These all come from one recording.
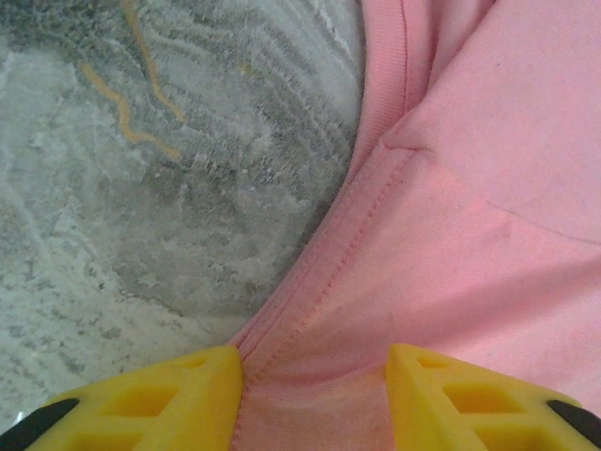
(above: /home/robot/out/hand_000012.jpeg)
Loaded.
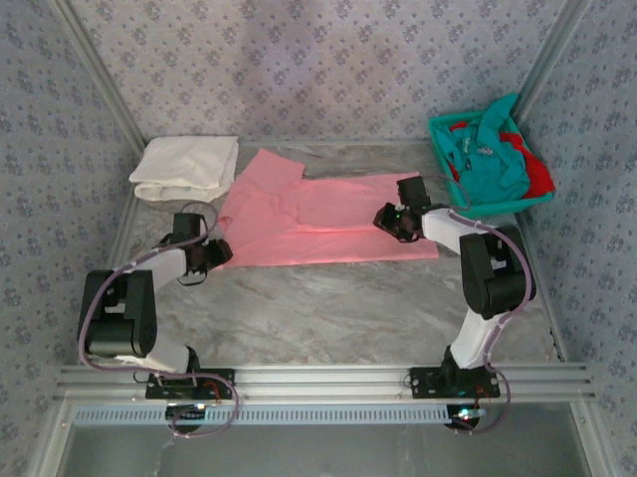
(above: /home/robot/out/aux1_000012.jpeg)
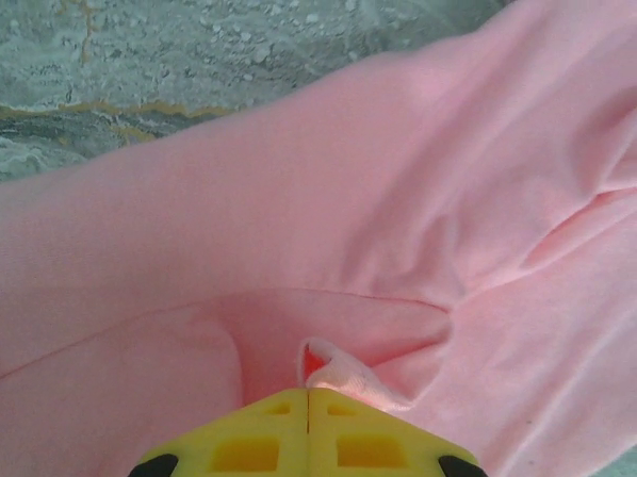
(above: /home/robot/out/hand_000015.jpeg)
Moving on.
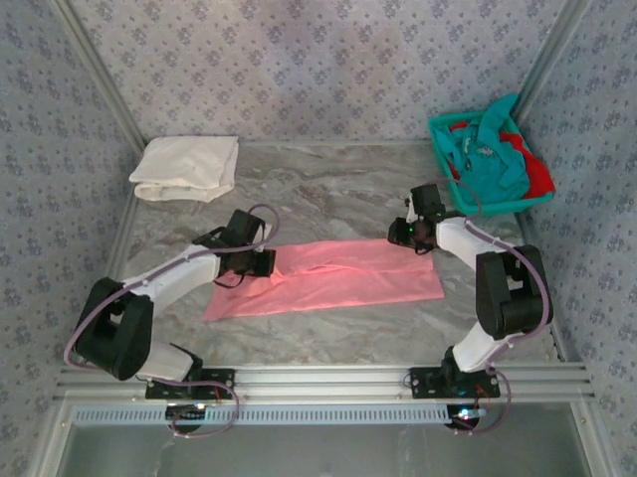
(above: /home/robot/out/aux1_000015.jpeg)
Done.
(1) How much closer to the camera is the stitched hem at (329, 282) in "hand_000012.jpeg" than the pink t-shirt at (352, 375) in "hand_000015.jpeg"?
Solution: 2.3 centimetres.
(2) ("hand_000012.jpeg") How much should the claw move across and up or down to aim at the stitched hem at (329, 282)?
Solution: Right by 0.5 centimetres and up by 1.6 centimetres.
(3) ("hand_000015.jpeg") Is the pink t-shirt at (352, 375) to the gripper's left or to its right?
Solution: Right.
